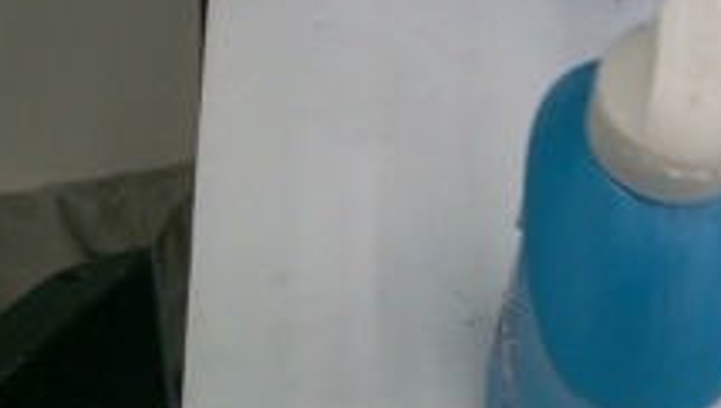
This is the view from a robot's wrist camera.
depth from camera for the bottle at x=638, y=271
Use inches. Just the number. 5.2
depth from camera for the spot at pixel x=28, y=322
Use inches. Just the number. 3.0
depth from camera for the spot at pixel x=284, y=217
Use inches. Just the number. 13.5
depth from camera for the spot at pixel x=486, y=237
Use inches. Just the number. 12.8
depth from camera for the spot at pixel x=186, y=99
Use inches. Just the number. 48.7
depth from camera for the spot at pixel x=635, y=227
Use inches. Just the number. 5.1
